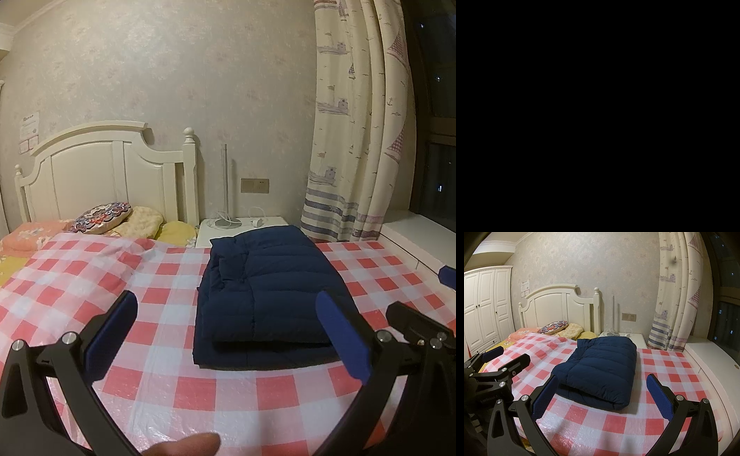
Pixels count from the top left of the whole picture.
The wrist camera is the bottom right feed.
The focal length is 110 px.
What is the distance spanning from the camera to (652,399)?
297 mm

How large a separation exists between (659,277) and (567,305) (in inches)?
45.27

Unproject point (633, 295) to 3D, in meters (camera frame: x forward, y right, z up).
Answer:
(1.111, 0.360, 0.586)

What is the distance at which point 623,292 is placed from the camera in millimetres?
1123

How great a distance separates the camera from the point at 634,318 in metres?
1.226

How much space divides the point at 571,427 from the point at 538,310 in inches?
66.94

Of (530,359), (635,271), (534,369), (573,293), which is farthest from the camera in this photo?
(573,293)

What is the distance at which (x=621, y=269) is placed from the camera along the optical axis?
100.2 cm

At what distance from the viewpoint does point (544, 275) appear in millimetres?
1172

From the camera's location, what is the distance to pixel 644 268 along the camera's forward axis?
0.928 meters

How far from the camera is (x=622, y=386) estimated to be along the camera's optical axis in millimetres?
253

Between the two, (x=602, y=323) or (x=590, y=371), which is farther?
(x=602, y=323)

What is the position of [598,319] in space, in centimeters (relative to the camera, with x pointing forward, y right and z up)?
(127.2, -5.6, 31.5)

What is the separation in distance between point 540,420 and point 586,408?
0.506ft

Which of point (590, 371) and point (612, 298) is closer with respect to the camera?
point (590, 371)

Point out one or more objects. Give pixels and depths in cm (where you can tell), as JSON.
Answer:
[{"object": "white wardrobe", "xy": [486, 309]}, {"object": "red-and-white checked sheet", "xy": [662, 368], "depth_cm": 44.1}]

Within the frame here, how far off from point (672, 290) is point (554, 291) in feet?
4.614

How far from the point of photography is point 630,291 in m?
1.095
